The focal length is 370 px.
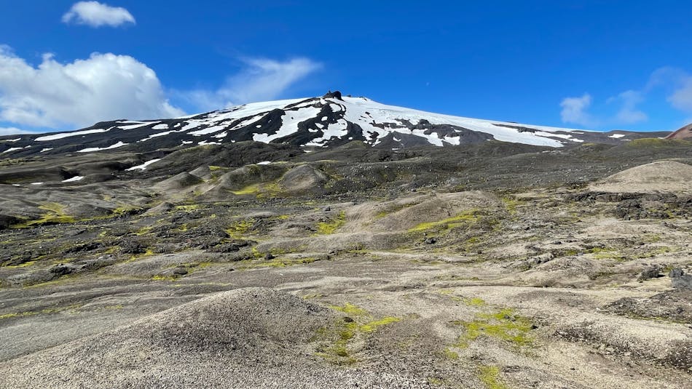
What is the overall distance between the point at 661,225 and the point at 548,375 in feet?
126

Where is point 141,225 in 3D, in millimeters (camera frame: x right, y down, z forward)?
(-38208, 5721, 69438)

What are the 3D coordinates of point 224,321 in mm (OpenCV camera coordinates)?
(-5925, 6227, 18141)

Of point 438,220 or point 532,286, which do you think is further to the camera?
point 438,220

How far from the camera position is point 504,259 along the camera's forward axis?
3731 centimetres

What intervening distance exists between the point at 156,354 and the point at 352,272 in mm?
23879

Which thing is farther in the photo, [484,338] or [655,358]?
[484,338]

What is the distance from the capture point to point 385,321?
21.6m

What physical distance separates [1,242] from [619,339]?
79.2 metres

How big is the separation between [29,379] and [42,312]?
19.6 metres

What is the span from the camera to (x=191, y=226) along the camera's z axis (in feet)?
217

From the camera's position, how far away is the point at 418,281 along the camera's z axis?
3164cm

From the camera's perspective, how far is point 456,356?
16062mm

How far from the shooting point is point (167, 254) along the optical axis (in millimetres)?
49500

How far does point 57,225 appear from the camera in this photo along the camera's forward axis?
73562 mm

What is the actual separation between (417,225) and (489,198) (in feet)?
56.8

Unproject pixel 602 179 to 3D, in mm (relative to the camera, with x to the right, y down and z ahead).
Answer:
(48274, -2739, 69812)

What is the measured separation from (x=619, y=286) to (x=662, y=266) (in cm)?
577

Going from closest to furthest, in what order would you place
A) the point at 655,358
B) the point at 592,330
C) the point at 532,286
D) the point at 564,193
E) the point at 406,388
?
1. the point at 406,388
2. the point at 655,358
3. the point at 592,330
4. the point at 532,286
5. the point at 564,193

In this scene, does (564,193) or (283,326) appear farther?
(564,193)

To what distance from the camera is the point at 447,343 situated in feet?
57.8

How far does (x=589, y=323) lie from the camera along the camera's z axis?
18141 mm

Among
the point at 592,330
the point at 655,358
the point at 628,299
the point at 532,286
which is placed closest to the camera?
the point at 655,358
